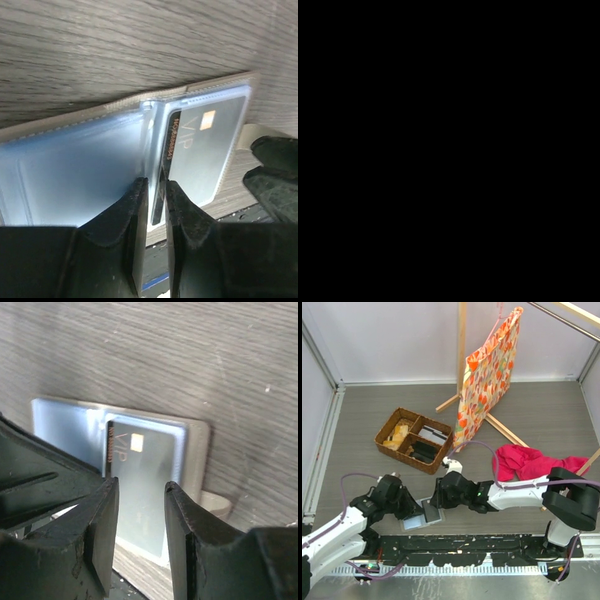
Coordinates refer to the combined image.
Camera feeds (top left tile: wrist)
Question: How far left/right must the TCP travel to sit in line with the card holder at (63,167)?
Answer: left: 36 millimeters

